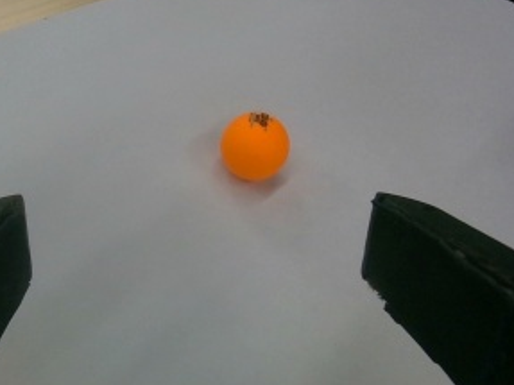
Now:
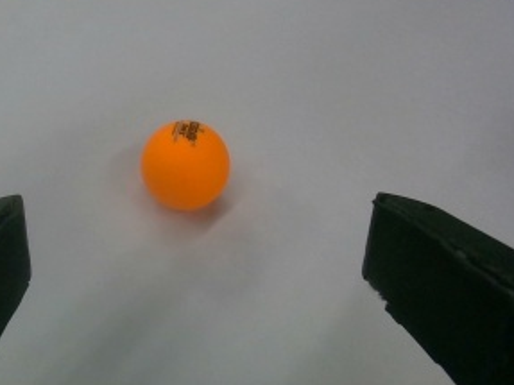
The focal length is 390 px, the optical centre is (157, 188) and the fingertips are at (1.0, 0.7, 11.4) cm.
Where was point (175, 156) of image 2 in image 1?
[251, 137]
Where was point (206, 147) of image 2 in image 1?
[274, 132]
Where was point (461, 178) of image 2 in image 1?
[472, 172]
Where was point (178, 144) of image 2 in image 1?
[253, 128]
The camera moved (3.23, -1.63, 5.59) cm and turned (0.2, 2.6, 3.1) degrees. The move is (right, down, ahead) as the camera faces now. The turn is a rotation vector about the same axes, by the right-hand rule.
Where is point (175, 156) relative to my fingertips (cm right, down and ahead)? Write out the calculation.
Match in image 1: (251, 137)
Lens distortion: small
Without the rotation = (251, 137) rotated by (-0.2, -2.6, -3.1) degrees = (230, 134)
Disparity in x = 230 - 175 = 55 px
Pixels from centre = 230 - 157 = 73 px
Depth = (focal length * move right - pixels from centre * move ahead) / disparity = (390 * 3.23 - 73 * 5.59) / 55 = (1259.7 - 408.07) / 55 = 851.63 / 55 = 15.5 cm
Right of the camera = (x - centre x) * depth / focal length = (175 - 157) * 15.5 / 390 = 0.7 cm
Down from the camera = (y - centre y) * depth / focal length = (156 - 188) * 15.5 / 390 = -1.3 cm
From the fingertips = (right, down, depth) - fingertips = (0.7, -1.3, 15.5) - (1.0, 0.7, 11.4) = (-0.3, -2.0, 4.1) cm
Would the fingertips close on that exact spot? no
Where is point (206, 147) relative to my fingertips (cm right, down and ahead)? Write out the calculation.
Match in image 1: (274, 132)
Lens distortion: small
Without the rotation = (274, 132) rotated by (-0.2, -2.6, -3.1) degrees = (252, 128)
Disparity in x = 252 - 206 = 46 px
Pixels from centre = 252 - 157 = 95 px
Depth = (focal length * move right - pixels from centre * move ahead) / disparity = (390 * 3.23 - 95 * 5.59) / 46 = (1259.7 - 531.05) / 46 = 728.65 / 46 = 15.8 cm
Right of the camera = (x - centre x) * depth / focal length = (206 - 157) * 15.8 / 390 = 2.0 cm
Down from the camera = (y - centre y) * depth / focal length = (147 - 188) * 15.8 / 390 = -1.7 cm
From the fingertips = (right, down, depth) - fingertips = (2.0, -1.7, 15.8) - (1.0, 0.7, 11.4) = (1.0, -2.4, 4.4) cm
Would the fingertips close on that exact spot? no
